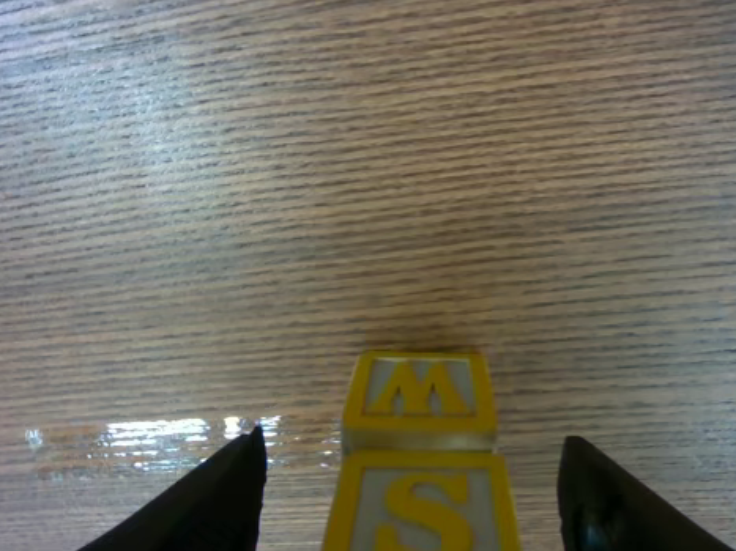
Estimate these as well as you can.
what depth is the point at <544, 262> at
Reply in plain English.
The z-distance from the camera to the point at <544, 262> is 111 mm.
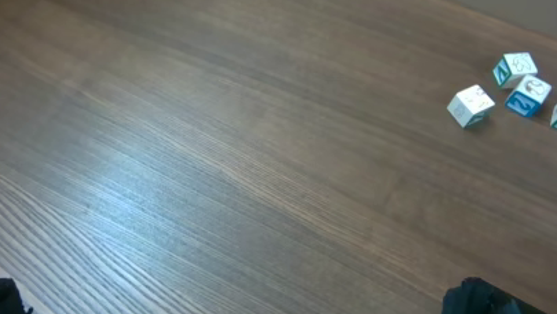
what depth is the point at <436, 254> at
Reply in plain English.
The z-distance from the camera to the point at <436, 254> is 450 mm.
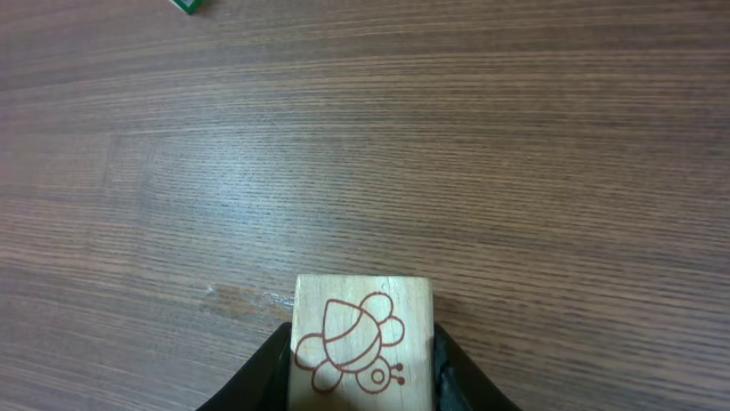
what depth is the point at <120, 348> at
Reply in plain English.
The z-distance from the camera to the point at <120, 348> is 223 mm.
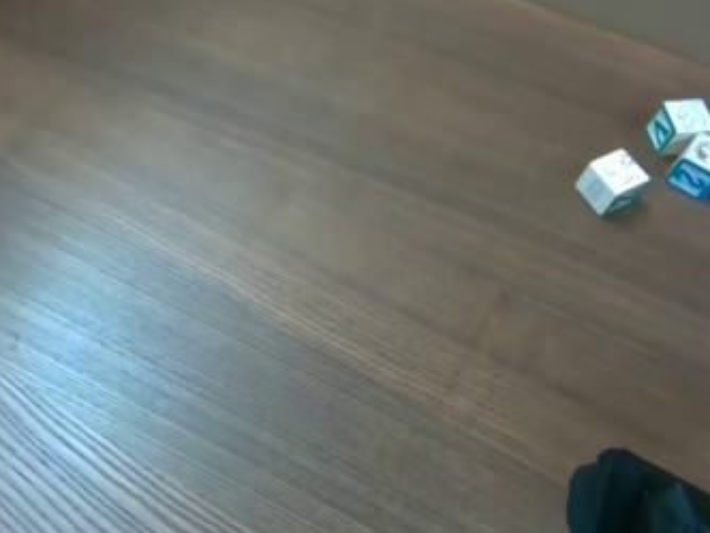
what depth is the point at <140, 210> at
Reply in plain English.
The z-distance from the camera to the point at <140, 210> is 490 mm.
